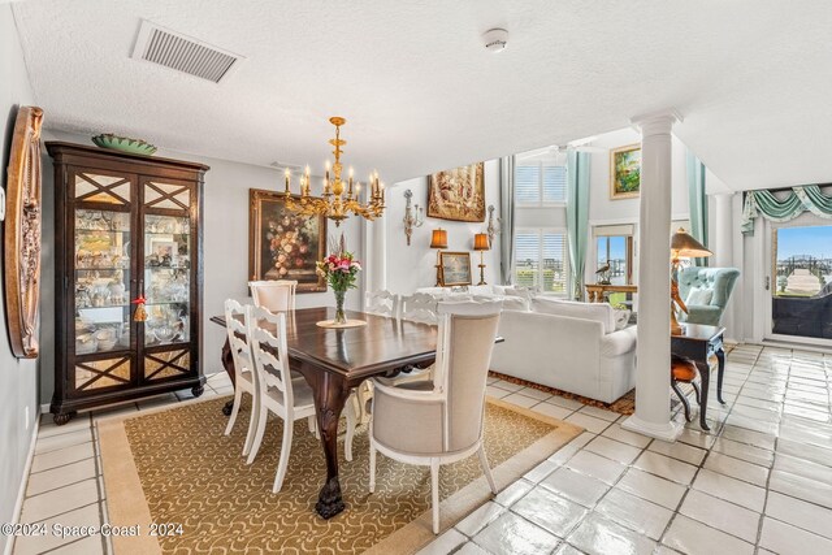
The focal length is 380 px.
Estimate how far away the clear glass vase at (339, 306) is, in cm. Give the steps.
Opposite edges: (340, 289), (341, 323)
True size ~ 27.1 cm
Size in pixels = sqrt((341 - 340)**2 + (323 - 289)**2) = 34 px
Distance from the camera = focal length * true size / size in pixels = 380 * 27.1 / 34 = 302.9 cm
